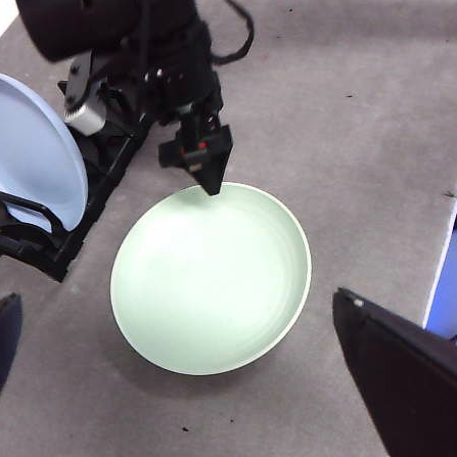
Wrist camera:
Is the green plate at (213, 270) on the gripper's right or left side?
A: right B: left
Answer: A
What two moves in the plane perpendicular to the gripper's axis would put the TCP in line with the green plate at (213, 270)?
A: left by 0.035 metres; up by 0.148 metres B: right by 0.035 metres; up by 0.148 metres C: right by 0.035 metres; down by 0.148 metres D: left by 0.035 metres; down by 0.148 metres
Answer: C
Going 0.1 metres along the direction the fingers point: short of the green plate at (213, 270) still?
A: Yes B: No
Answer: A
